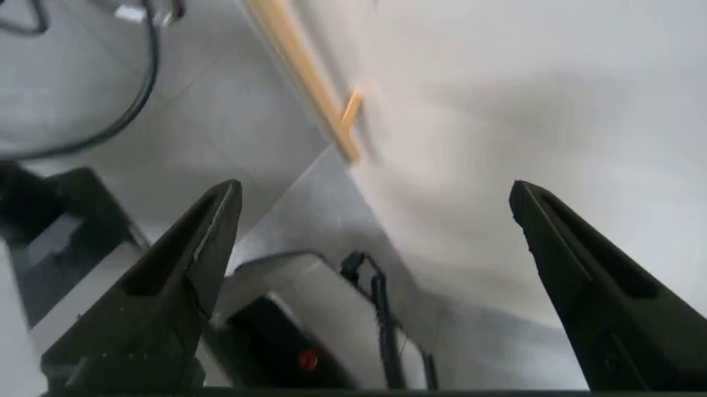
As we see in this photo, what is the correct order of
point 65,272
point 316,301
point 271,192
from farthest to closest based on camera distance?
point 271,192 → point 316,301 → point 65,272

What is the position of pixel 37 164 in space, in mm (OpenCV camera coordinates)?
(-535, -55, 610)

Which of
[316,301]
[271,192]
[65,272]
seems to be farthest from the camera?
[271,192]

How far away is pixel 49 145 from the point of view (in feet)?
2.01

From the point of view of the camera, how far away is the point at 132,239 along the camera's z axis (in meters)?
0.42

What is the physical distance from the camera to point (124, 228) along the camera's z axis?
43.0 cm

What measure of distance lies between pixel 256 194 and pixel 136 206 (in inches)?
11.09

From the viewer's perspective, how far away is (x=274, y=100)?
0.84m

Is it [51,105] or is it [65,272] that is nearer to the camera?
[65,272]

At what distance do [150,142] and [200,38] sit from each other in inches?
8.89

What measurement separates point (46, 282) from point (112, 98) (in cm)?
35.3

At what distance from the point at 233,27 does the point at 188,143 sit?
0.26m

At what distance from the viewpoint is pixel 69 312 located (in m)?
0.39

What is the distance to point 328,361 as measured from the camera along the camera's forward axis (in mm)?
544

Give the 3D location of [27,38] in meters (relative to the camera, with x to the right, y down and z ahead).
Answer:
(-0.475, -0.233, 0.527)

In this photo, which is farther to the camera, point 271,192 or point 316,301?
point 271,192

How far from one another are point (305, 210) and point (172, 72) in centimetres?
43.2

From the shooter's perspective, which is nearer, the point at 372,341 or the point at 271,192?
the point at 372,341

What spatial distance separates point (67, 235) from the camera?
0.45m

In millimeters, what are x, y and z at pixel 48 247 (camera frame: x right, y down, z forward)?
(-379, 63, 448)

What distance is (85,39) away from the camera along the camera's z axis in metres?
0.57

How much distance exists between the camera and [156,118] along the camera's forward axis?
69.7 centimetres

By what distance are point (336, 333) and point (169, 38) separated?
584mm
